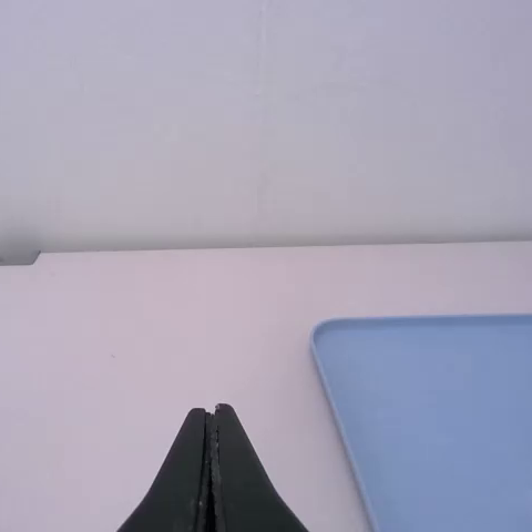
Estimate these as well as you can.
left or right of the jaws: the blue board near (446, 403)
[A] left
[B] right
B
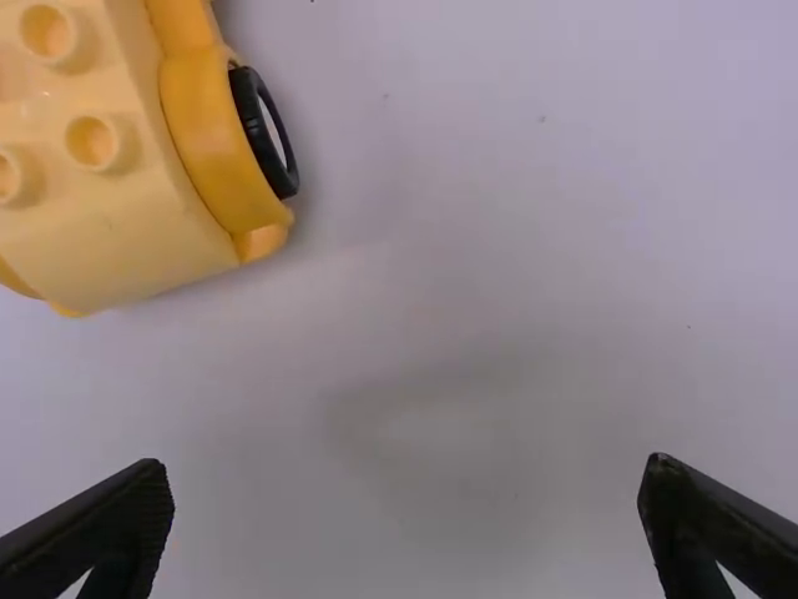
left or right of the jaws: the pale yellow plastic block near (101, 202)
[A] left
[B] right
A
